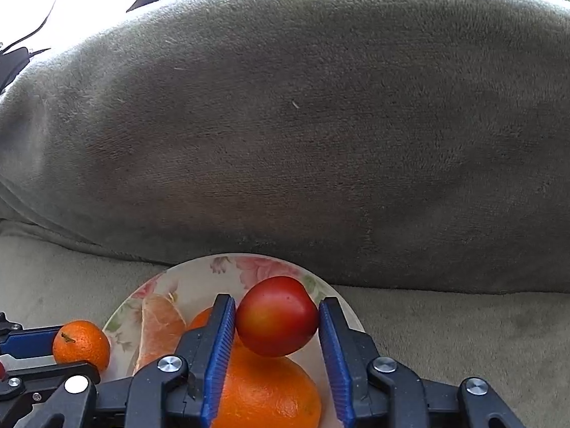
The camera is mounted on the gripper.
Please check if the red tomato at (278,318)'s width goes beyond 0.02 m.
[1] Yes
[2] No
1
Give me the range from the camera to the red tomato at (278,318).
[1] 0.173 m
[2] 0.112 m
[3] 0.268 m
2
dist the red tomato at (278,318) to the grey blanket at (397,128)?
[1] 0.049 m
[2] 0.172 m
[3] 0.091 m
3
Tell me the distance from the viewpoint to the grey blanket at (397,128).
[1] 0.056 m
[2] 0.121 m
2
